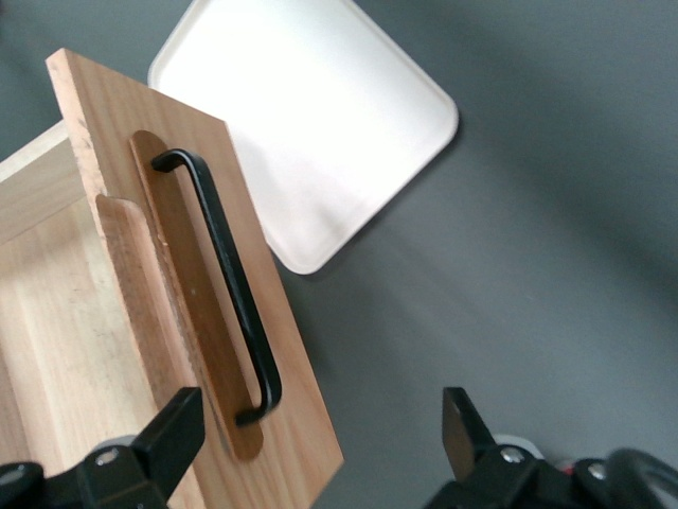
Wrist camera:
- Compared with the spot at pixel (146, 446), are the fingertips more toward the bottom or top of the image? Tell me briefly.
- The fingertips are closer to the top edge than the spot at pixel (146, 446).
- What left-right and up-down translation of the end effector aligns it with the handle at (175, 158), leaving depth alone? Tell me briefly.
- Roughly 3.5 inches left and 3.9 inches up.
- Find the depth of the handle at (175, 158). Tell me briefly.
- 9.3 inches, roughly.
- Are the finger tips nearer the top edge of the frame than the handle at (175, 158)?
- No.
